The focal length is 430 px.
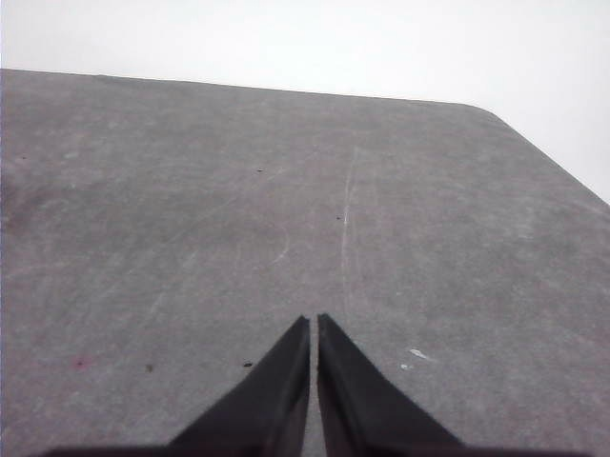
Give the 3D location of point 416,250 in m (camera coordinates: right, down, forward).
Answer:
(0.086, 0.019, 0.356)

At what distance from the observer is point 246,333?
264mm

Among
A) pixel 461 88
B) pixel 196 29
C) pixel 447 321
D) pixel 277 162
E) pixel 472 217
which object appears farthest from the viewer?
pixel 461 88

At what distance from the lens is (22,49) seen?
626 mm

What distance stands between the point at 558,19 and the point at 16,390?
77.2 cm

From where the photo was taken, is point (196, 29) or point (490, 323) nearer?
point (490, 323)

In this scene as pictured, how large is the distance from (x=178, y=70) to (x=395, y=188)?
414mm

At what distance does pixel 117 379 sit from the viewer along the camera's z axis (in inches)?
9.01

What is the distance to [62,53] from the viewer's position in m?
0.64

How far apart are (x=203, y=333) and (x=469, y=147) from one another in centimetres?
44.2

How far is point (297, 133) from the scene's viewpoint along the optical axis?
54.4 cm

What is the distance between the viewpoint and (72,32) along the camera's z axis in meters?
0.62

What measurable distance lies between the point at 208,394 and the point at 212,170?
0.26 m

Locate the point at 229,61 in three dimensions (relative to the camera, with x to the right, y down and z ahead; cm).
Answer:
(-12.9, -25.4, 66.2)

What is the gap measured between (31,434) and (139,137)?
0.35m

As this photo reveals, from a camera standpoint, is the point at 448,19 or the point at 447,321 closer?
the point at 447,321

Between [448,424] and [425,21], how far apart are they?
0.59m

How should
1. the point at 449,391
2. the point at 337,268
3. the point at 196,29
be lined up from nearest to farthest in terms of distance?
1. the point at 449,391
2. the point at 337,268
3. the point at 196,29

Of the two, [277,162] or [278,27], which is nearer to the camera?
[277,162]

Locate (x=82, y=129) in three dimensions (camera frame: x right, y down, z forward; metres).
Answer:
(-0.257, -0.109, 0.483)

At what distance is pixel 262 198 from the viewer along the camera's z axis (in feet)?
1.32

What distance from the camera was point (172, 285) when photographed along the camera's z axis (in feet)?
0.96

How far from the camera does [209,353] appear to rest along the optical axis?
0.25 m
